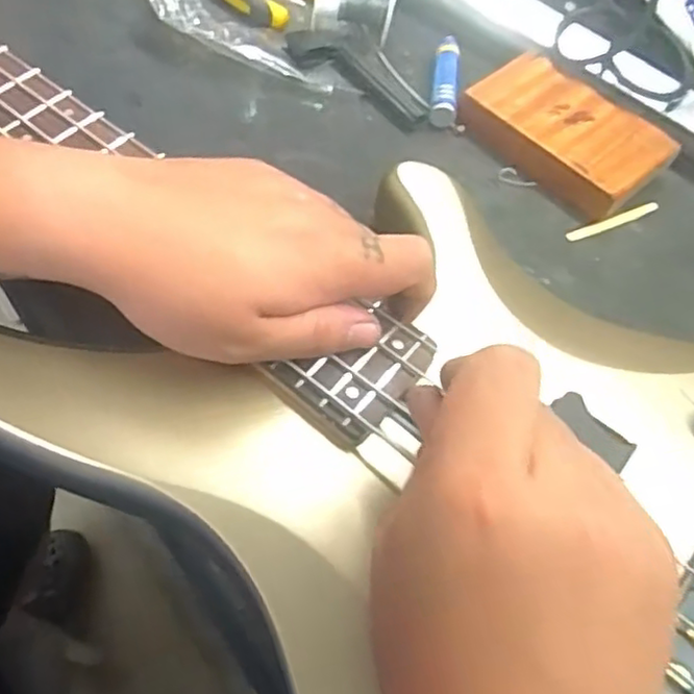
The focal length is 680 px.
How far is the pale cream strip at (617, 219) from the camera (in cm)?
43.1
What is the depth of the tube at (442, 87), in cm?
47.4
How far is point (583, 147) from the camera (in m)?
0.436
